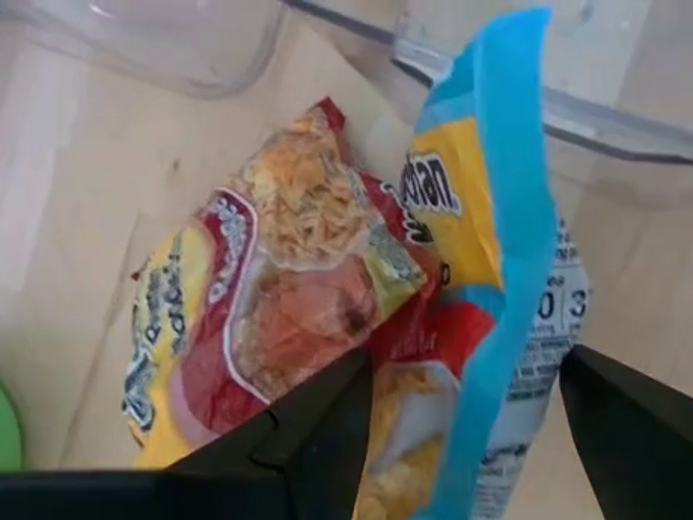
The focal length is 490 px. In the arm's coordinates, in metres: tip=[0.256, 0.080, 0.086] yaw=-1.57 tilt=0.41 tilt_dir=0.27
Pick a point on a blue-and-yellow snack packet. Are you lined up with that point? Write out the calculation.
Blue-and-yellow snack packet: at (482, 226)
Spot straight below the gripper: (463, 361)
Offset right in the picture ≈ 0.004 m
Offset up in the picture ≈ 0.027 m
Picture right, in the arm's axes = (cos(yaw), sin(yaw)) = (cos(-1.57), sin(-1.57)) = (0.001, -1.000)
Picture up, in the arm's axes = (-sin(yaw), cos(yaw)) = (1.000, 0.001)
Move = offset right × picture right + offset up × picture up = 0.004 × (0.001, -1.000) + 0.027 × (1.000, 0.001) = (0.027, -0.004) m
Target = tip + move = (0.256, 0.080) + (0.027, -0.004) = (0.283, 0.076) m
Distance to move = √(0.027² + (-0.004)²) = 0.027 m
Lined up (within 0.02 m)? 0.027 ≥ 0.02, so no
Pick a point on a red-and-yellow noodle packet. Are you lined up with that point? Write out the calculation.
Red-and-yellow noodle packet: at (265, 315)
Spot straight below the gripper: (463, 361)
Offset right in the picture ≈ -0.048 m
Offset up in the picture ≈ 0.010 m
Picture right, in the arm's axes = (cos(yaw), sin(yaw)) = (cos(-1.57), sin(-1.57)) = (0.001, -1.000)
Picture up, in the arm's axes = (-sin(yaw), cos(yaw)) = (1.000, 0.001)
Move = offset right × picture right + offset up × picture up = -0.048 × (0.001, -1.000) + 0.010 × (1.000, 0.001) = (0.010, 0.048) m
Target = tip + move = (0.256, 0.080) + (0.010, 0.048) = (0.266, 0.128) m
Distance to move = √(0.010² + 0.048²) = 0.049 m
Lined up (within 0.02 m)? 0.049 ≥ 0.02, so no
